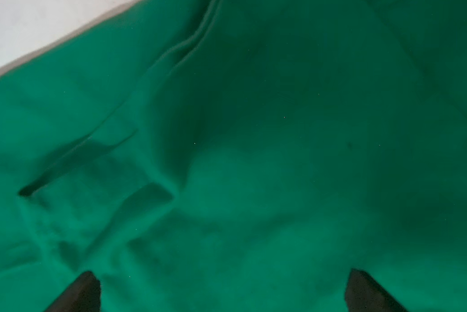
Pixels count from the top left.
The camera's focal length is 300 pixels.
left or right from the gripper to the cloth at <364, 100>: Right.
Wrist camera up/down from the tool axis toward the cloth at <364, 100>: Up.
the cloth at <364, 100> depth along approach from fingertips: 5 cm.
